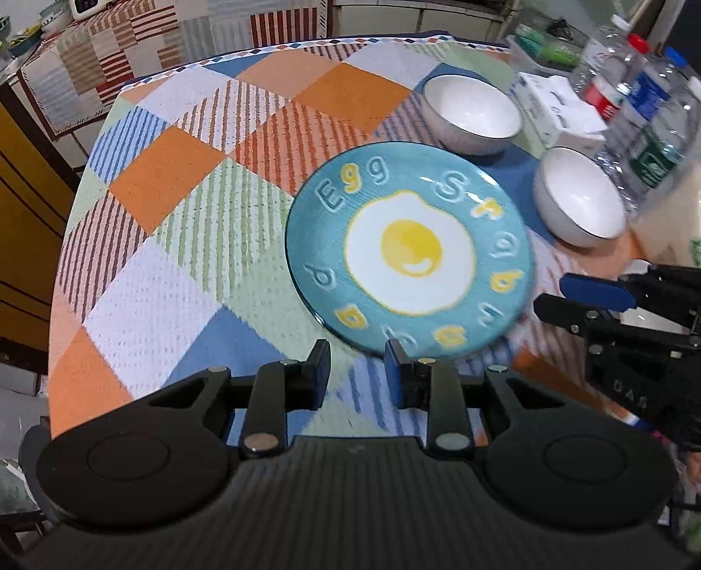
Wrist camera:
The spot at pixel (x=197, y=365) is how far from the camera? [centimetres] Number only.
24.3
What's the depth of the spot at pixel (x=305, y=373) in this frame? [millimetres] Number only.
104
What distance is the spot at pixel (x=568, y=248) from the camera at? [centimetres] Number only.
30.8
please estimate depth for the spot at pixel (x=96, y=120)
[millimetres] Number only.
1010
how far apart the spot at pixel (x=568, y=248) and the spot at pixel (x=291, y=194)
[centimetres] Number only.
30.5
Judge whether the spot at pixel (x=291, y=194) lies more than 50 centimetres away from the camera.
Nope.
